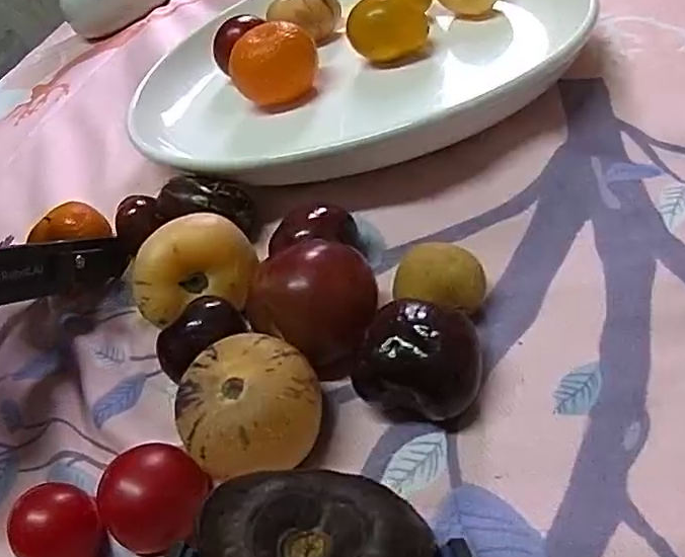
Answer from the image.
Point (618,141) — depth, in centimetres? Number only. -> 23.5
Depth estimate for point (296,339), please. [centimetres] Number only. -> 18.3
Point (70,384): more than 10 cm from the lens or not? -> Yes
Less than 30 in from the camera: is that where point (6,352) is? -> Yes
